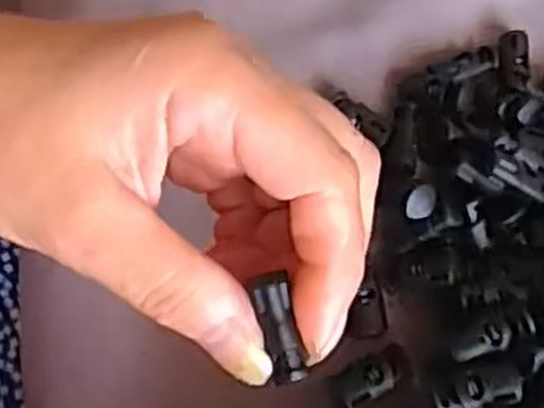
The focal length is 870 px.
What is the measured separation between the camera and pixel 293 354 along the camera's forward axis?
0.212 m

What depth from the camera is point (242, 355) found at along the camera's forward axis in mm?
215

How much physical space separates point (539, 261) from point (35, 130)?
6.82 inches

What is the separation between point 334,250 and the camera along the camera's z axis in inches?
7.99

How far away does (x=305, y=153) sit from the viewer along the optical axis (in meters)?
0.197

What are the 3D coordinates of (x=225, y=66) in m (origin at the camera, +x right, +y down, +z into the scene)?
(-0.011, -0.032, 0.197)

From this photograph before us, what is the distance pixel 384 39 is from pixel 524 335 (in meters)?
0.130

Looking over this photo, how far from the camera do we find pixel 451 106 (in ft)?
1.038

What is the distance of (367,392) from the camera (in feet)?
0.944

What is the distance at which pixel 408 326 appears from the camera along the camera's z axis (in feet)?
0.989

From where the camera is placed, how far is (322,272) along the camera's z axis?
0.205 m

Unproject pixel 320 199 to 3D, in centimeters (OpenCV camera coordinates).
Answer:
(1.1, -0.1, 20.1)

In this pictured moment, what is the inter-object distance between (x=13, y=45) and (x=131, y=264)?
0.062 m

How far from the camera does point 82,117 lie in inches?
7.85

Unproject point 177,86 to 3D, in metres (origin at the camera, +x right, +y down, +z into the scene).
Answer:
(-0.022, -0.027, 0.197)
